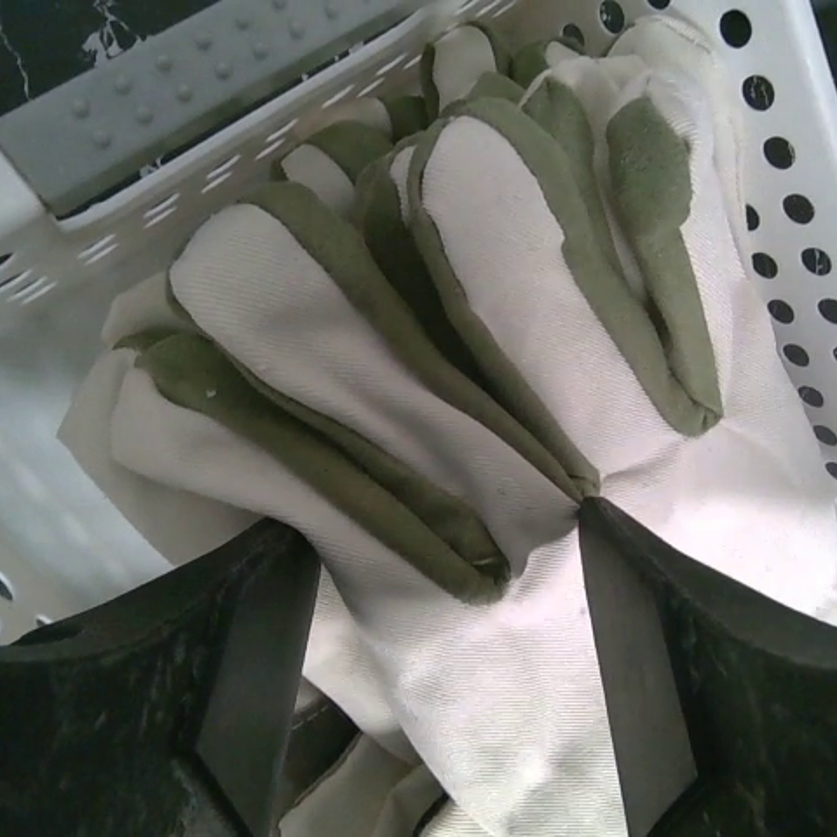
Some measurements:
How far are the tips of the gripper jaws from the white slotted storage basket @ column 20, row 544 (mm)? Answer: roughly 108mm
